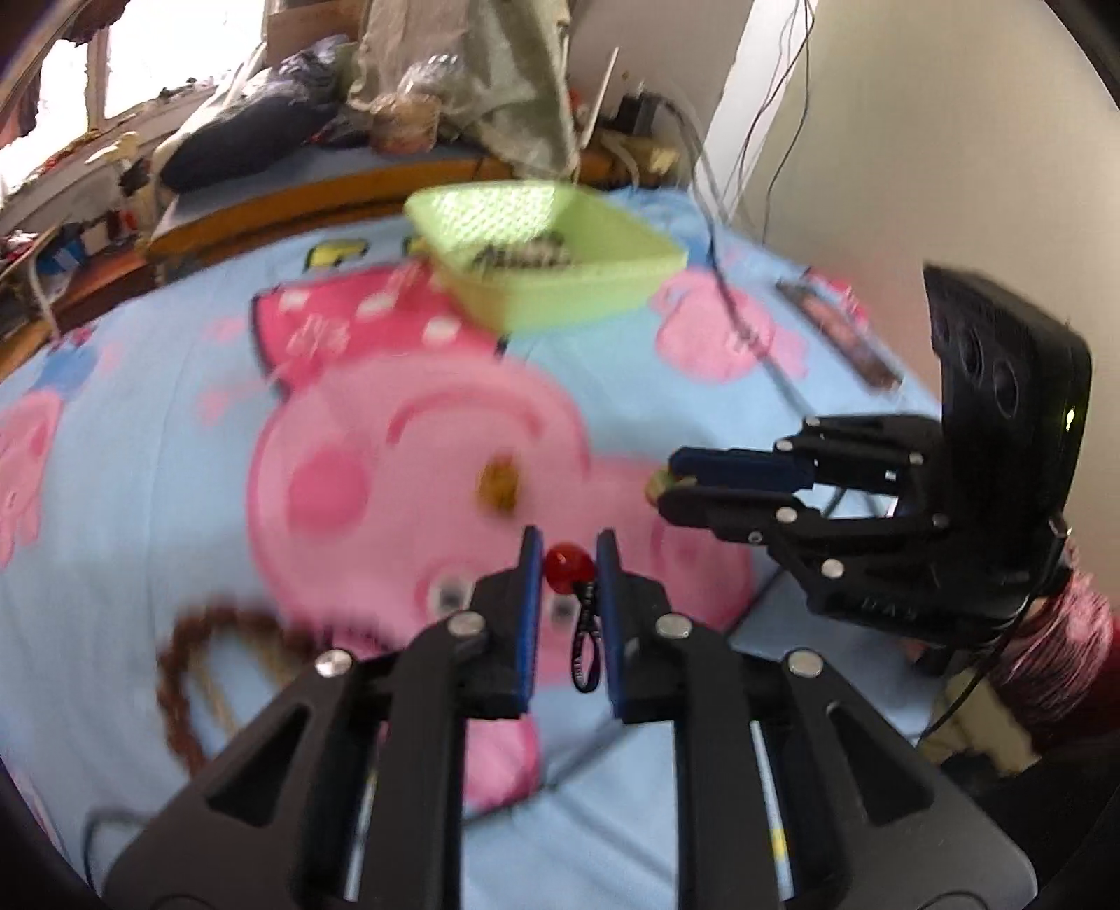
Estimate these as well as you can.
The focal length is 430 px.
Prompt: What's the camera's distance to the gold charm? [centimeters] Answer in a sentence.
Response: The range from the camera to the gold charm is 18.6 centimeters.

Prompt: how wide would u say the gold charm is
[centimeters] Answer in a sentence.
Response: The gold charm measures 1.9 centimeters across.

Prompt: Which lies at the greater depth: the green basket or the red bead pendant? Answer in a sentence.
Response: When the green basket and the red bead pendant are compared by camera distance, the farther is the green basket.

